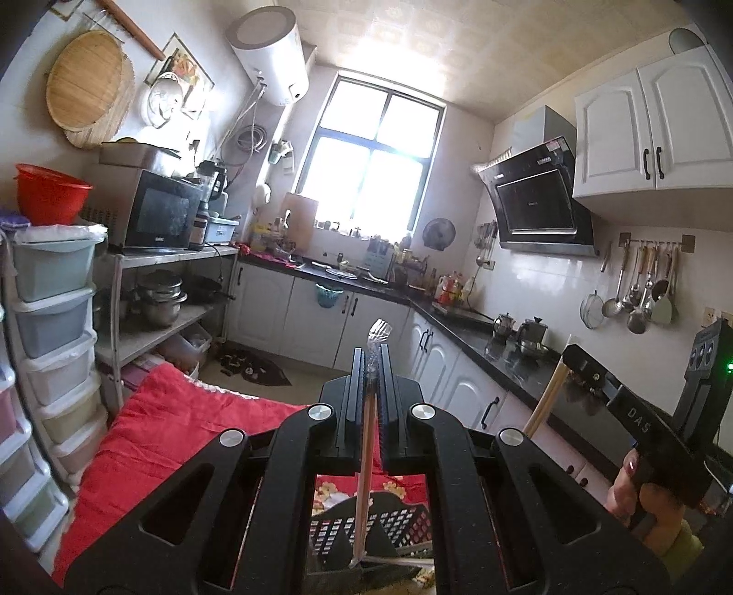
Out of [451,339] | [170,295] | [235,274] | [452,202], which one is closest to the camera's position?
[170,295]

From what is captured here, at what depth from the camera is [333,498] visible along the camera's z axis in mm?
380

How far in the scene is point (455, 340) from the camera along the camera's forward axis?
120.8cm

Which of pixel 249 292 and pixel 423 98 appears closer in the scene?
pixel 249 292

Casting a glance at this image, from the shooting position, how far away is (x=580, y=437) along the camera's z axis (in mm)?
436

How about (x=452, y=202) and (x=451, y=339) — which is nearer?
(x=451, y=339)

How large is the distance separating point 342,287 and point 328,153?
1360 mm

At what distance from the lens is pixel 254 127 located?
1727 millimetres

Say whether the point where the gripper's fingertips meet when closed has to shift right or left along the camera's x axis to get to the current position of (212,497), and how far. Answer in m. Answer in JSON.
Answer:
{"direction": "left", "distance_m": 0.034}

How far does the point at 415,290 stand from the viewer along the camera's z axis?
7.304 ft

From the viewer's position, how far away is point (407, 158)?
2473mm

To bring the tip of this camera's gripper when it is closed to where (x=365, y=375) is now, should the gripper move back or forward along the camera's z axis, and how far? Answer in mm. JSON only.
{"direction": "back", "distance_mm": 28}

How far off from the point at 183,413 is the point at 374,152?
2566 mm

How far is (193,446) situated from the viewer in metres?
0.378

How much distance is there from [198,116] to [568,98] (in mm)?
2456

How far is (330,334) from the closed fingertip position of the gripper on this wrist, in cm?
186.8

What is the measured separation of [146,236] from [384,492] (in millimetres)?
1006

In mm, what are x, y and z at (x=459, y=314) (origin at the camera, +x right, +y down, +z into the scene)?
(535, 131, 1552)

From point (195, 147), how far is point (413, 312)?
5.893 feet

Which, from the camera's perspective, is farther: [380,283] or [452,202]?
[452,202]

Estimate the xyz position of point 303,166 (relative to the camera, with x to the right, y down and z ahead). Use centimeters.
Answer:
(-56.8, -112.8, 233.7)

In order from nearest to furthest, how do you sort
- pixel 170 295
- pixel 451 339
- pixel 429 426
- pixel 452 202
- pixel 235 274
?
pixel 429 426, pixel 170 295, pixel 451 339, pixel 235 274, pixel 452 202

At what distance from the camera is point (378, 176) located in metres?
2.471

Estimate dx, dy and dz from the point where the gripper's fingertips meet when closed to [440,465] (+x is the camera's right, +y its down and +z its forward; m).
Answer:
(0.018, 0.007, -0.073)

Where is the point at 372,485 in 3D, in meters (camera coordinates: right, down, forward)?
(0.012, 0.362, 0.437)

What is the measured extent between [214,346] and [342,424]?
1.908 m

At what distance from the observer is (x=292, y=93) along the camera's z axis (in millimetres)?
1688
